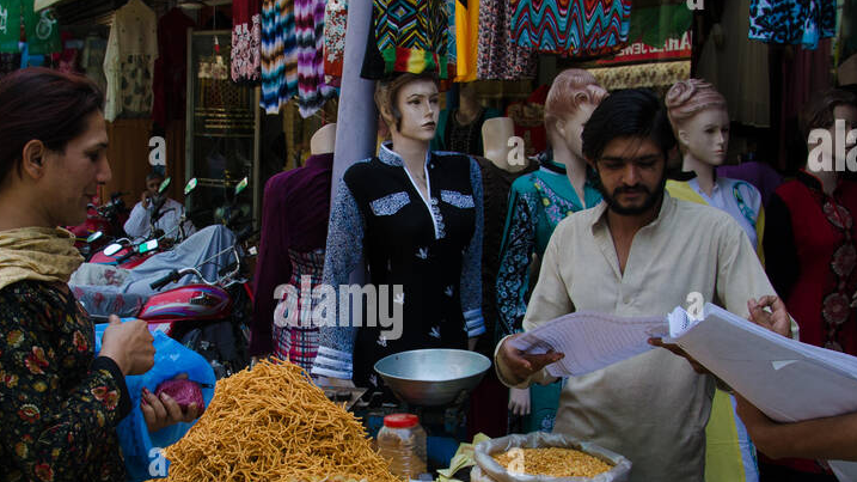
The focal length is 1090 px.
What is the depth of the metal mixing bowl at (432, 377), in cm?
338.9
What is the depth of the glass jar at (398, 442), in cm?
335.9
